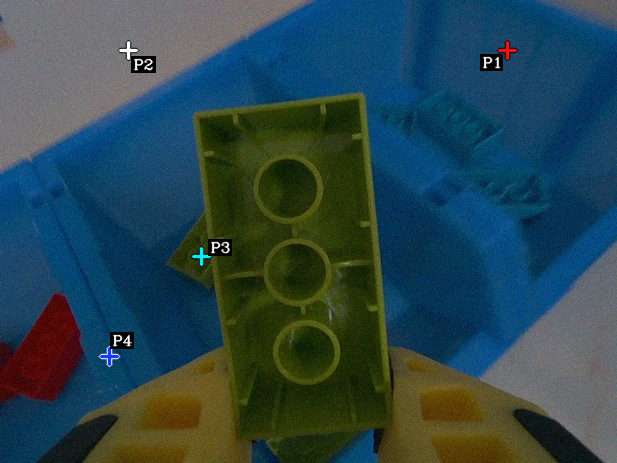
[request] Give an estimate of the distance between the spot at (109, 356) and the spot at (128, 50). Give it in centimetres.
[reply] Best guess: 29.1 cm.
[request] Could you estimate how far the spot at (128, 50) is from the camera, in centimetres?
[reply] Around 33.5 cm.
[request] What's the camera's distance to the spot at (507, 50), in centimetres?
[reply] 26.1 cm or so.
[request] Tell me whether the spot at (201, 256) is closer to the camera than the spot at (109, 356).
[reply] Nope
